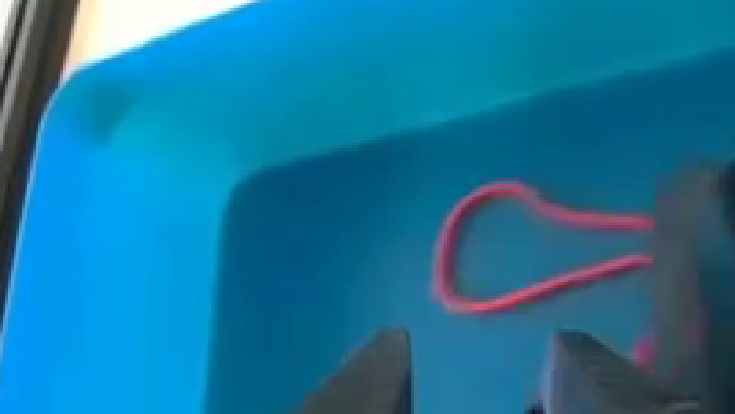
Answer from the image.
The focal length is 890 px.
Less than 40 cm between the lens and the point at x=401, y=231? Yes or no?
Yes.

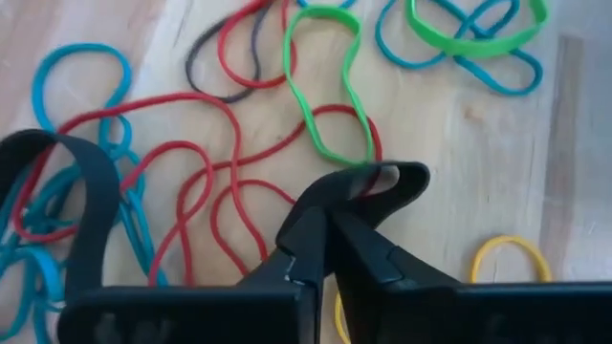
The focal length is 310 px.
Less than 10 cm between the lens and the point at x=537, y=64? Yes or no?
No.

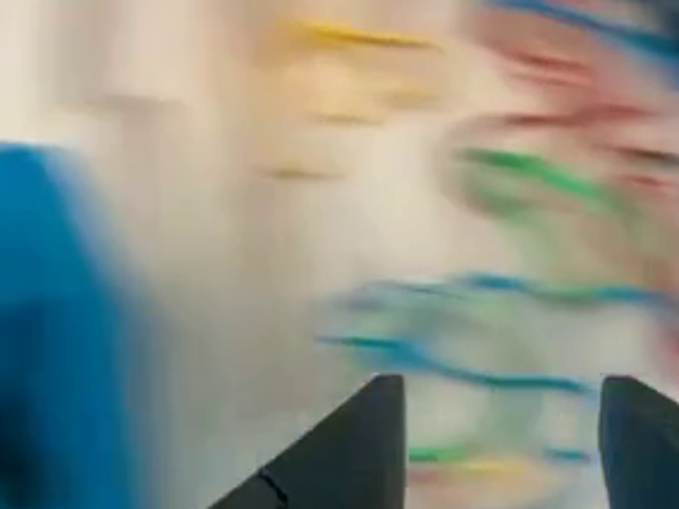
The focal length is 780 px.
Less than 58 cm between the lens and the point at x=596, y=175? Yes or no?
Yes.

